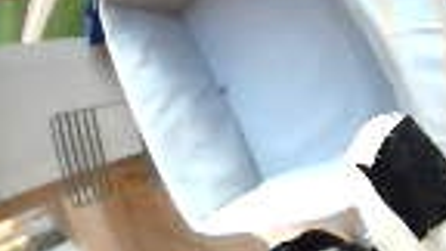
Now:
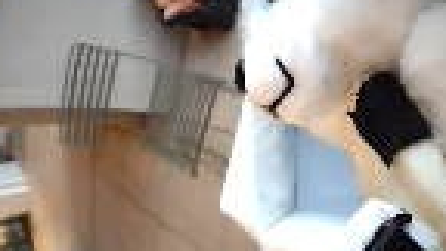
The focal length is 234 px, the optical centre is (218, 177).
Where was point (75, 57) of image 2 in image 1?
[57, 128]
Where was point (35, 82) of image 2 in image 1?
[36, 162]
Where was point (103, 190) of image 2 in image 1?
[147, 238]
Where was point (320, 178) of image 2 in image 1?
[270, 131]
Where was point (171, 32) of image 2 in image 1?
hidden
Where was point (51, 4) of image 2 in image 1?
[20, 92]
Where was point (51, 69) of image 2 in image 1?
[43, 147]
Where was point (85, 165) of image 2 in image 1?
[124, 221]
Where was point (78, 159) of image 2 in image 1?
[117, 218]
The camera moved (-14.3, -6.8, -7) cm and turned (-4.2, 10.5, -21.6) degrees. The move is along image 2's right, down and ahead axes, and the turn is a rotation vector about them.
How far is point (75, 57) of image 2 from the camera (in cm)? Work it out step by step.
Match in image 1: (57, 128)
Lens distortion: too large to triangulate
Depth by eye ≈ 93.3 cm
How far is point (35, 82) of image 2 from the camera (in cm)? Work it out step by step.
Match in image 1: (36, 162)
Lens distortion: too large to triangulate
Depth by eye ≈ 87.2 cm
